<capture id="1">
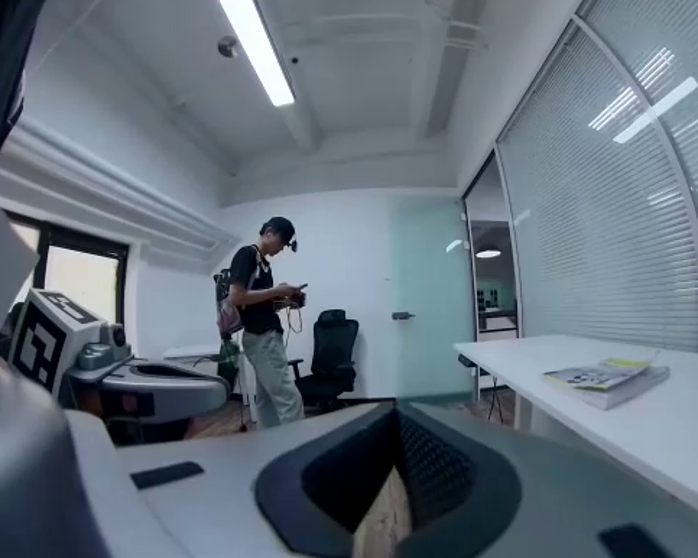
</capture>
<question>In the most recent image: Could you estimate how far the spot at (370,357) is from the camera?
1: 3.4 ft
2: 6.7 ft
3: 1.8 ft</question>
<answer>2</answer>
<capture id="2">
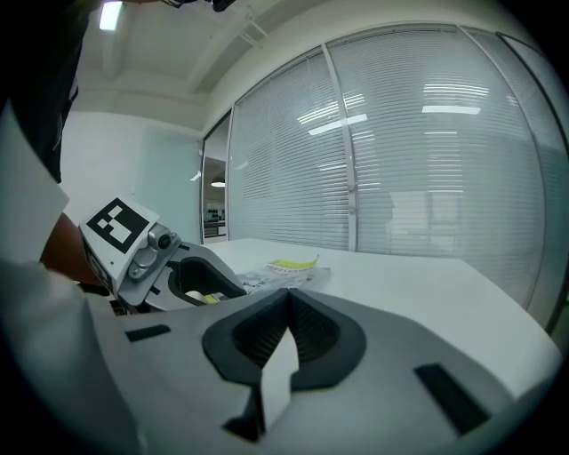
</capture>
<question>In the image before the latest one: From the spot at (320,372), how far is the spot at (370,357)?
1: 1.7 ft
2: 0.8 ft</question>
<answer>1</answer>
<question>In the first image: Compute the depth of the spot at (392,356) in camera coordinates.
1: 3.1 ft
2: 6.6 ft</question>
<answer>2</answer>
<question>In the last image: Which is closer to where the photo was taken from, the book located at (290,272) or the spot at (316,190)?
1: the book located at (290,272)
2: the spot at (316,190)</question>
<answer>1</answer>
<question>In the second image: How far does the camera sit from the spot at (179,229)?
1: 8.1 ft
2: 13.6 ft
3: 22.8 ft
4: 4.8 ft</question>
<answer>4</answer>
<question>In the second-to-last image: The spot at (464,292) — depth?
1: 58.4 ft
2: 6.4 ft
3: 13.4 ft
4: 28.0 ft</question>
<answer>2</answer>
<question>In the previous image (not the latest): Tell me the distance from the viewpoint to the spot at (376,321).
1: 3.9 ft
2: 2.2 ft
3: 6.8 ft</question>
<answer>3</answer>
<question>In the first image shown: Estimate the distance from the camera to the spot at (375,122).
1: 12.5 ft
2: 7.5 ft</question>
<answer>2</answer>
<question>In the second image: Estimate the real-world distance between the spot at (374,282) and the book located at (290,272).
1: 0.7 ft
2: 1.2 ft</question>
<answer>1</answer>
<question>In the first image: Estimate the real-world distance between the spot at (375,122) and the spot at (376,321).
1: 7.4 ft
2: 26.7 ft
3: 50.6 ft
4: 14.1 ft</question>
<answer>1</answer>
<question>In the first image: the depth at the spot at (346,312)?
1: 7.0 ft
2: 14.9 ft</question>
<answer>1</answer>
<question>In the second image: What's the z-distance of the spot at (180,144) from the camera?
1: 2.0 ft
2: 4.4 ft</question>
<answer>2</answer>
